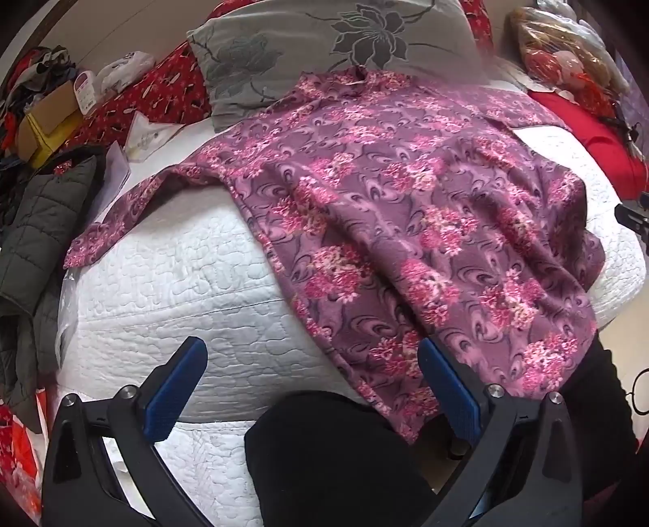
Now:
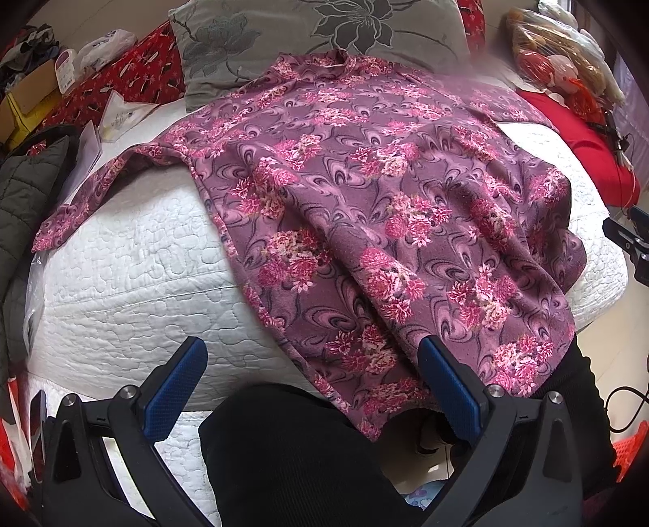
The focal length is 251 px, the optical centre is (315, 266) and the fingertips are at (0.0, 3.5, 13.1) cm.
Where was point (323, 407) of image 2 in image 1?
[362, 411]
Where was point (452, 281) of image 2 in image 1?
[482, 286]
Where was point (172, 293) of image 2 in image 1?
[219, 307]
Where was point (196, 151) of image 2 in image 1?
[233, 170]
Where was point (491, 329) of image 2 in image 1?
[519, 329]
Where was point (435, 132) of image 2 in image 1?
[457, 145]
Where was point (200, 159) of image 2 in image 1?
[239, 178]
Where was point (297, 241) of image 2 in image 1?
[340, 256]
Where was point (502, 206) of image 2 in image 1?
[524, 212]
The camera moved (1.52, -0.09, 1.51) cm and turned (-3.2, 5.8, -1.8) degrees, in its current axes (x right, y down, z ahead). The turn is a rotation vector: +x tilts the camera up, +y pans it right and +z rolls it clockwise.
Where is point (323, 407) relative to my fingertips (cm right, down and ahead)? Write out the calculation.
Same point in image 1: (362, 411)
Lens distortion: too large to triangulate
Depth ≈ 17.7 cm
Right of the camera ≈ 0.6 cm
Down from the camera ≈ 11.2 cm
Offset = (right, down, depth) - fingertips = (0.6, 11.2, 17.7) - (0.0, 3.5, 13.1) = (0.6, 7.7, 4.6) cm
Would the fingertips close on that exact spot? no
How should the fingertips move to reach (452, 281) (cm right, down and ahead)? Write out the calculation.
Same point in image 1: (482, 286)
Lens distortion: too large to triangulate
Depth ≈ 18.4 cm
Right of the camera ≈ 11.2 cm
Down from the camera ≈ 1.2 cm
Offset = (right, down, depth) - fingertips = (11.2, 1.2, 18.4) - (0.0, 3.5, 13.1) = (11.2, -2.3, 5.3) cm
Would the fingertips close on that exact spot? no
